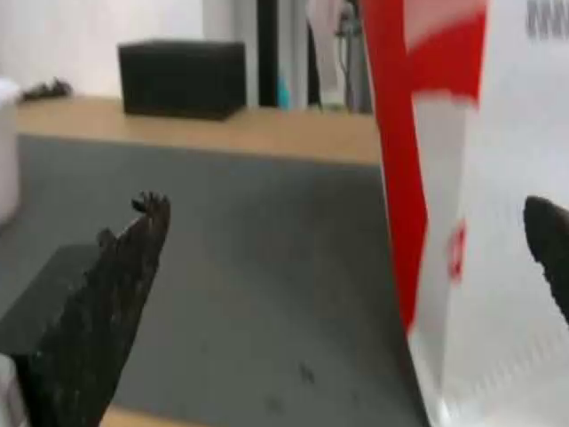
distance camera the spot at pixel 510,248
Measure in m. Roughly 0.20 metres.
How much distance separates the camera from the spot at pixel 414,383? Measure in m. Its depth is about 0.28 metres.
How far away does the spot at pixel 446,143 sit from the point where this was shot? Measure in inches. 8 inches, roughly.
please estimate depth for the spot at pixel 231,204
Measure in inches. That's 20 inches.
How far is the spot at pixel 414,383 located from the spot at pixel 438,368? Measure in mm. Close to 51 millimetres.
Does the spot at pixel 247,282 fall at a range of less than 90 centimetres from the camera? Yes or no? Yes.
